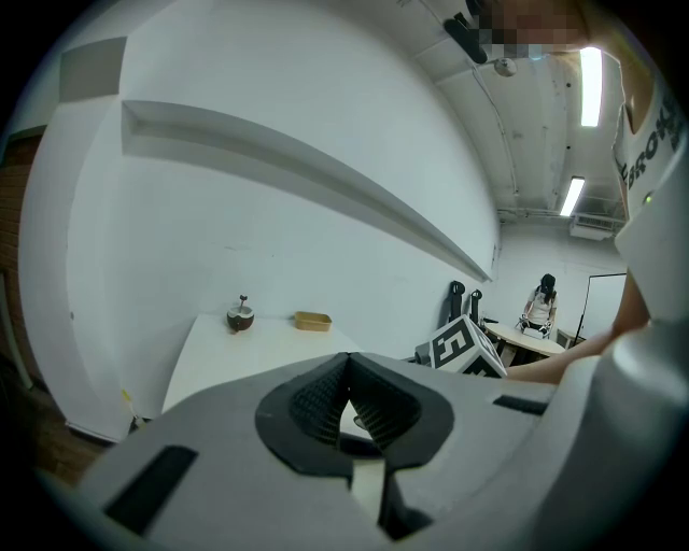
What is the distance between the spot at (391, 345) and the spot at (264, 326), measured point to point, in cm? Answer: ~110.4 cm
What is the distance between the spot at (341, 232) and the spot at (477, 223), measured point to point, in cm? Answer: ~222.2 cm
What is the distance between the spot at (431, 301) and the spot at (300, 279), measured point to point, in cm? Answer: ~143.1 cm
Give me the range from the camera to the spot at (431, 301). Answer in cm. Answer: ~160.9 cm
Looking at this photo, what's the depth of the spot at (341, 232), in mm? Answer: ~853 mm
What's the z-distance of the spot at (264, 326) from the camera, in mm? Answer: ~623 mm
